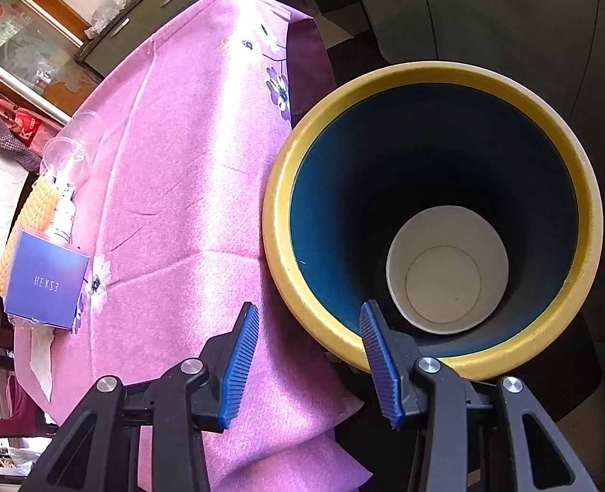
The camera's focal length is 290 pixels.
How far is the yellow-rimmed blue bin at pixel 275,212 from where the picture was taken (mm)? 195 millimeters.
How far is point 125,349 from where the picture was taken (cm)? I'd estimate 17.8 centimeters.
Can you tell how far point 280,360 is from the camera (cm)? It's roughly 17.4 centimeters from the lens.
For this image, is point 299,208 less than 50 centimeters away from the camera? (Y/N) Y.
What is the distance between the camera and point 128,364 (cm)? The camera is 17.2 centimeters from point 128,364.
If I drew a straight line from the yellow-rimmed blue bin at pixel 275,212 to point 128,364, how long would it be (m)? Estimated: 0.155 meters.
